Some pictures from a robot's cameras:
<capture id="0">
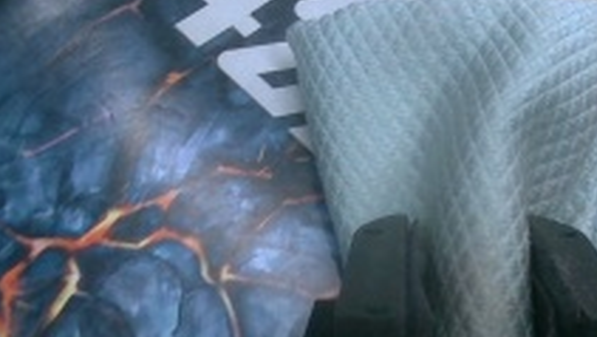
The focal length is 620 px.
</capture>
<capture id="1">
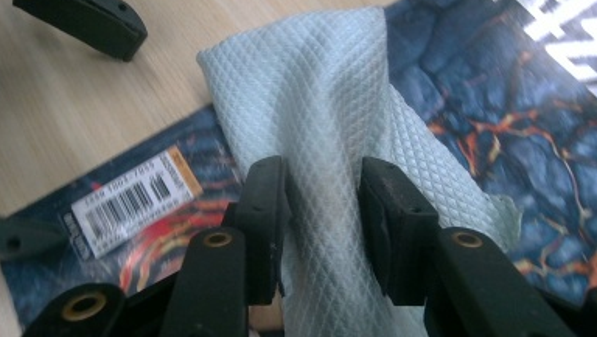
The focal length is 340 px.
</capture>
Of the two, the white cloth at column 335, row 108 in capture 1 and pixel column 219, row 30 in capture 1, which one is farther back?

Pixel column 219, row 30 in capture 1

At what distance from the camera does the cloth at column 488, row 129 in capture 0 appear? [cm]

9.1cm

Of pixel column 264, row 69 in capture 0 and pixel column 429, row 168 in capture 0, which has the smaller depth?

Pixel column 429, row 168 in capture 0

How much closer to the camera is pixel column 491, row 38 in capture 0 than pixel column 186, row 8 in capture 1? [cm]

4.3cm

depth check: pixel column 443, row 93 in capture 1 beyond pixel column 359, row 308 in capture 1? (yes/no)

Yes

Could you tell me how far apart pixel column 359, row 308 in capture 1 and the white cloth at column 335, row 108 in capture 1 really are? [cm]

4.9cm

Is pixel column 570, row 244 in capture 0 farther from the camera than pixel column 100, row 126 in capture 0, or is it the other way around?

Pixel column 100, row 126 in capture 0

